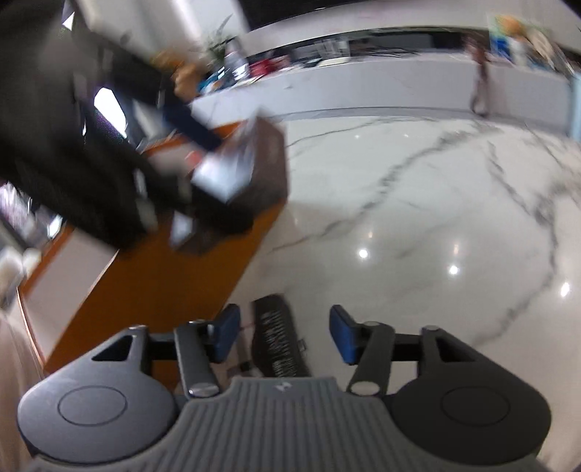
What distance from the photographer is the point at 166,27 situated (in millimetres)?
1823

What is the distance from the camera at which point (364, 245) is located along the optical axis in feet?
0.877

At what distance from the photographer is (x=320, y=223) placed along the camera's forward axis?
0.308 metres

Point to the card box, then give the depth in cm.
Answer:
(231, 163), 13.1 cm

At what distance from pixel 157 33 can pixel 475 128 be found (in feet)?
9.429

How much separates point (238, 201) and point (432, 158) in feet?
1.062

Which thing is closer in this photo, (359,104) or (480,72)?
(480,72)

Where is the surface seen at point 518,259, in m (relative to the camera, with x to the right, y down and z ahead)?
(0.217, 0.019, 0.193)

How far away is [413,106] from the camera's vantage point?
1.367 metres

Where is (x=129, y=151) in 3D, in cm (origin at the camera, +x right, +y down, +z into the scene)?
(-5.3, -2.8, 7.6)

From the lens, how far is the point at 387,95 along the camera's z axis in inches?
55.12

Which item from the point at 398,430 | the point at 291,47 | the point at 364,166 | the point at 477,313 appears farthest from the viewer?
the point at 291,47

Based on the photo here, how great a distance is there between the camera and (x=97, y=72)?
8.5 centimetres

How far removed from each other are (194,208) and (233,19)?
89.03 inches

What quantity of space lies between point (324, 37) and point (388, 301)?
1.896 meters

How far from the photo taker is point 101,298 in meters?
0.142

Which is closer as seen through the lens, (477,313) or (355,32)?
(477,313)

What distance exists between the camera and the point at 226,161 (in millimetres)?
136

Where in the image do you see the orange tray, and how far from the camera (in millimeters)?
(162, 262), 184 millimeters
